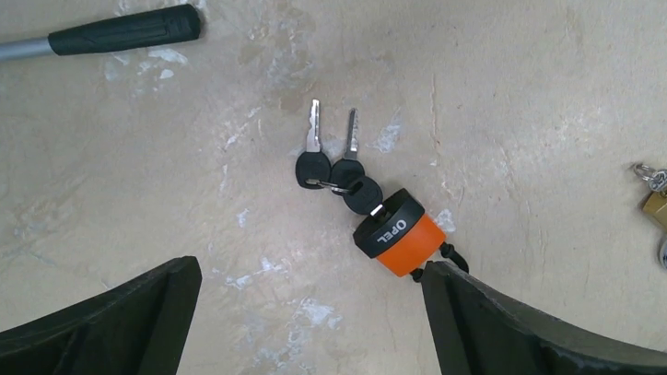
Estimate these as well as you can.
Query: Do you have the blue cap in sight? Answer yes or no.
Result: no
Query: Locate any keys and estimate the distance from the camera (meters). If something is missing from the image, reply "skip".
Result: (312, 167), 0.249 m
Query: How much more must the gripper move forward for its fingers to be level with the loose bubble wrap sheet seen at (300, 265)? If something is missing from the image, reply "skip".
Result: skip
